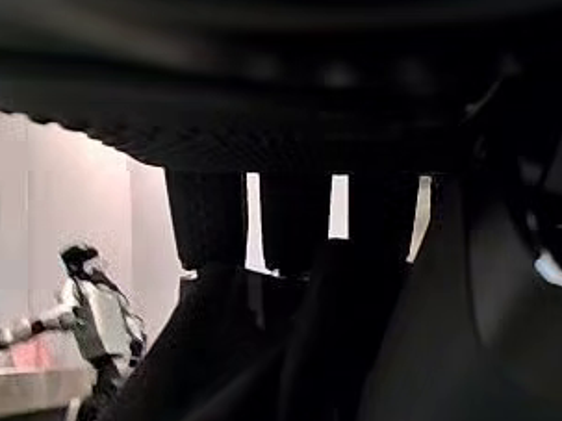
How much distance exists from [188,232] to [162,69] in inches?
2.63

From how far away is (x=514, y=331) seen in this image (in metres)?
0.058

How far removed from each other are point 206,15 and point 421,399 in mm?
50

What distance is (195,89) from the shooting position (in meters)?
0.066

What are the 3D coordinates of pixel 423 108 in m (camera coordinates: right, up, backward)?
(0.017, 0.012, -0.066)

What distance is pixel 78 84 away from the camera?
6.7 cm

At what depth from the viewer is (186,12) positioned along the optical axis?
0.059 m

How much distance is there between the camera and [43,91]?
68mm

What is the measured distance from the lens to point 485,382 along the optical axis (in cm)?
6.0

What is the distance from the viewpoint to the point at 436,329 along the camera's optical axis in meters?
0.067

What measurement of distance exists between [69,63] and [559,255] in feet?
0.187

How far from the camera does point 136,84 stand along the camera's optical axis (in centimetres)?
6.7

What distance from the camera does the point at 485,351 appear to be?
6.0cm

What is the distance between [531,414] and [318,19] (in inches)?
1.89

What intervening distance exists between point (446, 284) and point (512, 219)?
12 millimetres

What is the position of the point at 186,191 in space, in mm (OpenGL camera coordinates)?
(-20, 3, -124)

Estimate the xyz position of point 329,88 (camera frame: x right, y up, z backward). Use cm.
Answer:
(0.6, 1.3, -6.4)

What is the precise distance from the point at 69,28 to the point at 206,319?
0.215 feet
